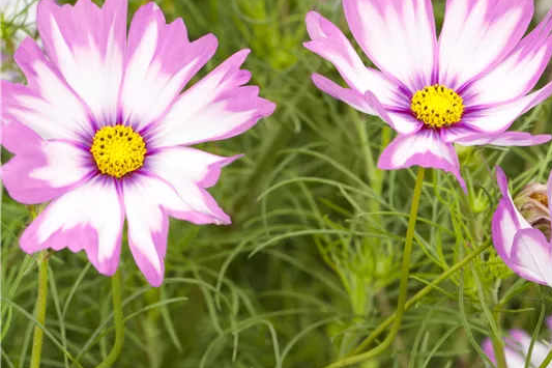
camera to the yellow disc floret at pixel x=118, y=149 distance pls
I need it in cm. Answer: Roughly 42.2 cm.
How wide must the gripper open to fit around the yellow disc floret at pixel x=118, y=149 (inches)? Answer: Probably around 0.6 in.
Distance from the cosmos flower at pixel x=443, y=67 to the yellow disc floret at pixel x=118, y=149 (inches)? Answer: Roughly 3.8 in.
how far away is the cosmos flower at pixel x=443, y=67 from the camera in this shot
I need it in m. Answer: Roughly 0.458 m.
